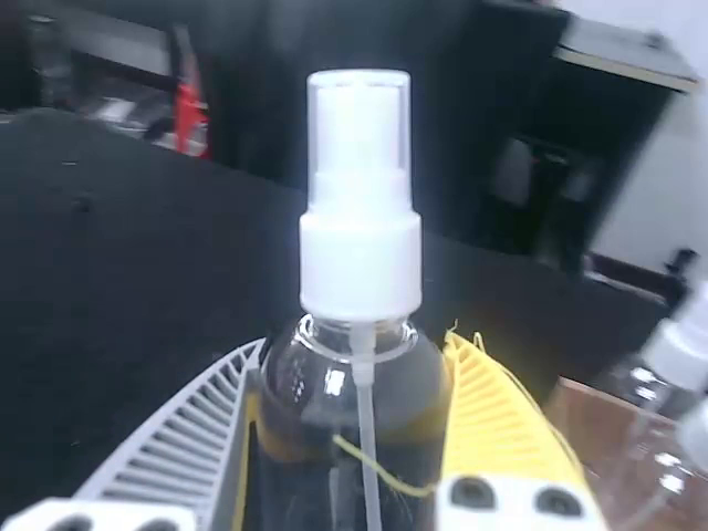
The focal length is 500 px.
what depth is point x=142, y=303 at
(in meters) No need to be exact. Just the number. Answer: 0.36
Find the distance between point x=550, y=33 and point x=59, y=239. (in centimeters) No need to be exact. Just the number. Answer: 51
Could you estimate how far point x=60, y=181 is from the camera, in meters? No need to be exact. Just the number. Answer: 0.46
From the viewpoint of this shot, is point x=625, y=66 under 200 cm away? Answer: Yes
